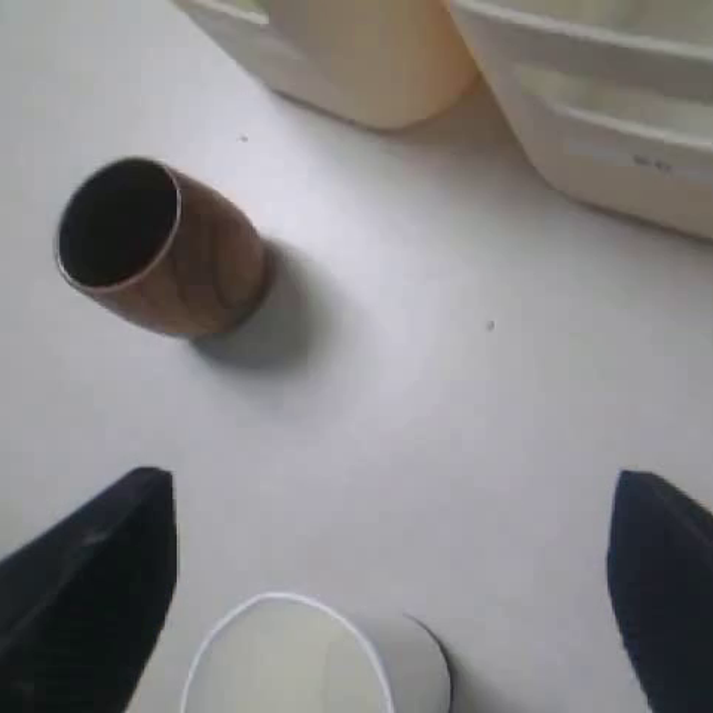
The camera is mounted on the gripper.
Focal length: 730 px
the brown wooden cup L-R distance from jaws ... left 8.1cm
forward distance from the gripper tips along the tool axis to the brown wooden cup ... 20.5cm
